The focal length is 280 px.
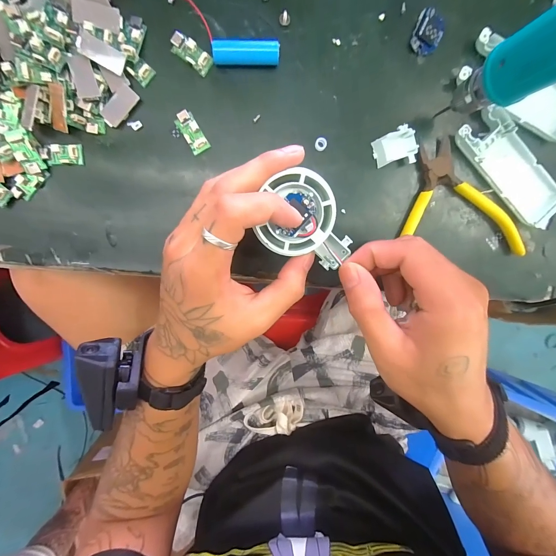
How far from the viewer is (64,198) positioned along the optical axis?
22.9 centimetres

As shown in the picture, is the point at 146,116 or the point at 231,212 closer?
the point at 231,212

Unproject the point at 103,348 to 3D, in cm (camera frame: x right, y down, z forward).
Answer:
(-13.1, 5.3, 21.2)

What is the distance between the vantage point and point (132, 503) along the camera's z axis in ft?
0.886

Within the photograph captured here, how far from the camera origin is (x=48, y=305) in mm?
273

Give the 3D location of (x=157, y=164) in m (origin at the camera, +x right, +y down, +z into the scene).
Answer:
(-0.097, -0.091, 0.227)

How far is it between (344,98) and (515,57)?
108 mm

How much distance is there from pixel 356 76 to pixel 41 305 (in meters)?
0.349

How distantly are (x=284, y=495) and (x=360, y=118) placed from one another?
36.8 centimetres

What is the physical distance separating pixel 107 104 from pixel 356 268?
0.223m

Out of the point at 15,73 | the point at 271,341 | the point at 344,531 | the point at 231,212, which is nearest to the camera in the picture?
the point at 231,212

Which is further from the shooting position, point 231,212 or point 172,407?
point 172,407

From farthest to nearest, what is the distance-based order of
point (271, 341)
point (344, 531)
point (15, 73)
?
point (271, 341) → point (344, 531) → point (15, 73)

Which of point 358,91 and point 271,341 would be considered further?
point 271,341

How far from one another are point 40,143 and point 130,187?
7.1cm

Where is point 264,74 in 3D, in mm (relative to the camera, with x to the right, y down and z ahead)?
(-11, -160, 222)

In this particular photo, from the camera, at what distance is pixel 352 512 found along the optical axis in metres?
0.286

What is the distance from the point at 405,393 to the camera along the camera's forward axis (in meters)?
0.191

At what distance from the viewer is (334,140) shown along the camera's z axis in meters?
0.229

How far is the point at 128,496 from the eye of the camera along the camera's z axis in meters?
0.268

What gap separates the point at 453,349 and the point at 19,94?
0.340 metres

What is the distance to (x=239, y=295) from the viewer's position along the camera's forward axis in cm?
18.8

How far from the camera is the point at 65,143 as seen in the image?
217 millimetres
